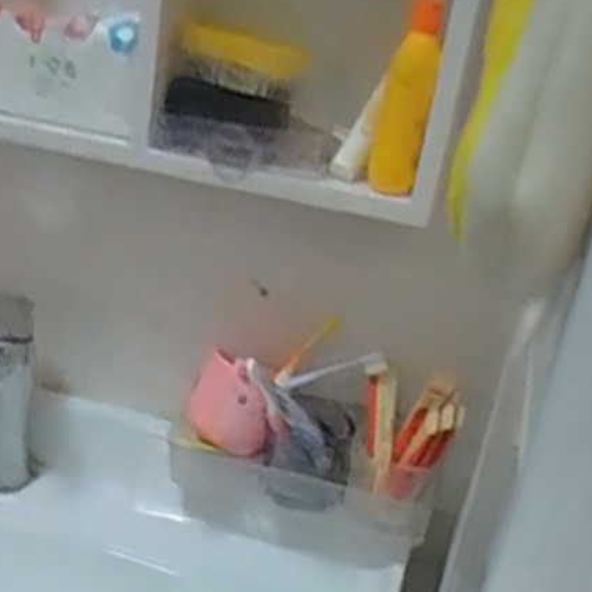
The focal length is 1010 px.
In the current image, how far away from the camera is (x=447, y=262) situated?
30.32 inches

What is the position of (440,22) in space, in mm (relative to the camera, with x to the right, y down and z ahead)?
(91, -172, 666)

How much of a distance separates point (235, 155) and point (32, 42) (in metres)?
0.180

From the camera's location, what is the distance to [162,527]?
2.978 feet

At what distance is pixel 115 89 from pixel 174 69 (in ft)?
0.156

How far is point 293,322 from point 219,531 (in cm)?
20.2

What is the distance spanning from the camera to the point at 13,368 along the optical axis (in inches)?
35.71

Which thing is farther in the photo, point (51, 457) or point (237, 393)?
point (51, 457)

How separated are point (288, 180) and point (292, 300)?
0.154m

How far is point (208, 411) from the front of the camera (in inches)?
34.92

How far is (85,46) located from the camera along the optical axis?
0.762 metres

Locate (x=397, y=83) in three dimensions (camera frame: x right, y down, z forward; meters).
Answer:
(0.069, -0.145, 0.715)

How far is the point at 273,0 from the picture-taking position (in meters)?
0.830

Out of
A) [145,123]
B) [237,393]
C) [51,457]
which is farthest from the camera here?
[51,457]

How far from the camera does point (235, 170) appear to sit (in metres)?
0.750

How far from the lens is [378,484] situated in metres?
0.852

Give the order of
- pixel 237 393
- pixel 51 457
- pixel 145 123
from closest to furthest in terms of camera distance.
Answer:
pixel 145 123
pixel 237 393
pixel 51 457

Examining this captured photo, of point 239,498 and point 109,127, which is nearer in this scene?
point 109,127

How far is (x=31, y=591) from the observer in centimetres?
90.3

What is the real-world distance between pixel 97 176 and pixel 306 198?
262 millimetres

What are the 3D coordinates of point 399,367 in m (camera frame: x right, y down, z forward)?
(0.087, 0.061, 0.864)

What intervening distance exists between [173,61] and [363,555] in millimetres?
439

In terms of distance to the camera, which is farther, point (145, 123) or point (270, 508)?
point (270, 508)
